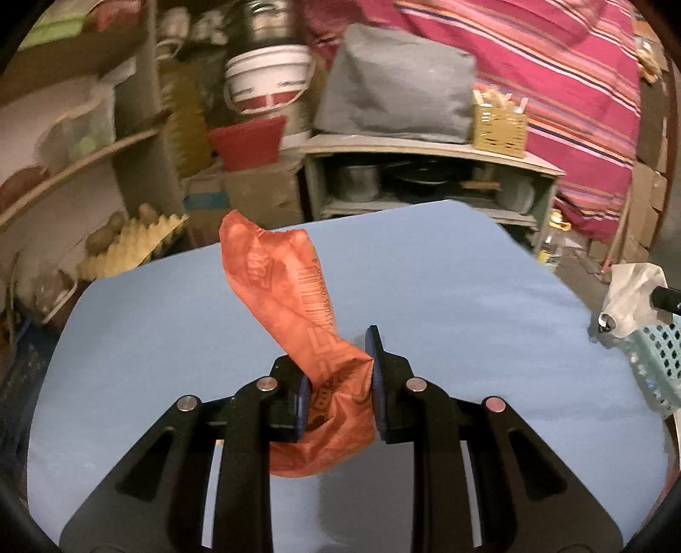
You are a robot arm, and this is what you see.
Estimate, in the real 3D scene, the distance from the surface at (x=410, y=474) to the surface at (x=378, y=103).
79.0 centimeters
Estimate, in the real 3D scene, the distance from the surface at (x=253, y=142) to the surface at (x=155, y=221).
35.2 centimeters
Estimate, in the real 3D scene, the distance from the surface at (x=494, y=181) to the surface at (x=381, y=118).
41.8 centimeters
